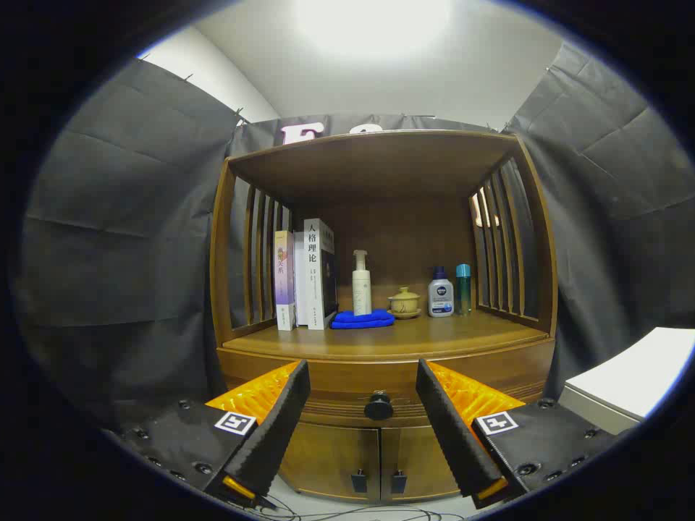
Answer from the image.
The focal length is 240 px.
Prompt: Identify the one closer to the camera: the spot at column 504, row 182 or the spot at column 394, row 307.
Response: the spot at column 504, row 182

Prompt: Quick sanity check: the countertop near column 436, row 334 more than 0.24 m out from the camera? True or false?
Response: true

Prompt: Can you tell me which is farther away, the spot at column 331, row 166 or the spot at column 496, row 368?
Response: the spot at column 331, row 166

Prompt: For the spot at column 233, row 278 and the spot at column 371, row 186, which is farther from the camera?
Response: the spot at column 233, row 278

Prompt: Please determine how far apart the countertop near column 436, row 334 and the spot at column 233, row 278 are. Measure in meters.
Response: roughly 0.844 m

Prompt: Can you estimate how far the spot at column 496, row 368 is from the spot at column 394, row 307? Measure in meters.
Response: roughly 0.319 m

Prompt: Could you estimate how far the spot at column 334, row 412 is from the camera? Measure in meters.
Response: roughly 0.268 m

